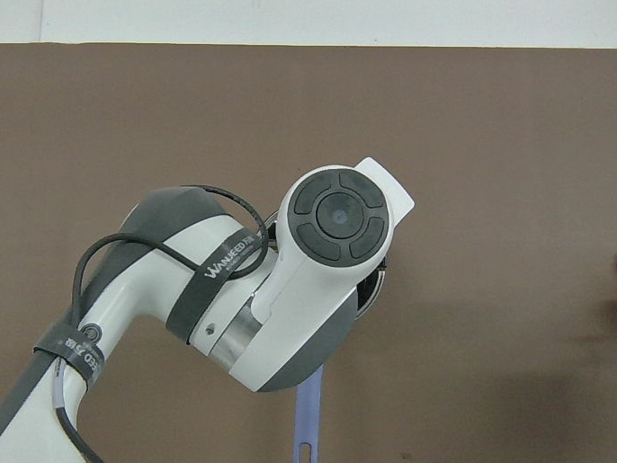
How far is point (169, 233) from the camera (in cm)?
44.1
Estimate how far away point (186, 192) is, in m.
0.459
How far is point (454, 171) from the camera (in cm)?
90.2
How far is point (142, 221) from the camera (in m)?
0.442
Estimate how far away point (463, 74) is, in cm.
93.0
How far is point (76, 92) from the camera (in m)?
0.919
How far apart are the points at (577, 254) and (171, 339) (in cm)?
59.6
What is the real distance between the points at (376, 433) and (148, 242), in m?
0.522
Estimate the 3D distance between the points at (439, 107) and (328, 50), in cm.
18.8
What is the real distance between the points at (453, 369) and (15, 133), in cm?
71.8
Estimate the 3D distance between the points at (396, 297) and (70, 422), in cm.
57.2
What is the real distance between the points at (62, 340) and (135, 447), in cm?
48.3
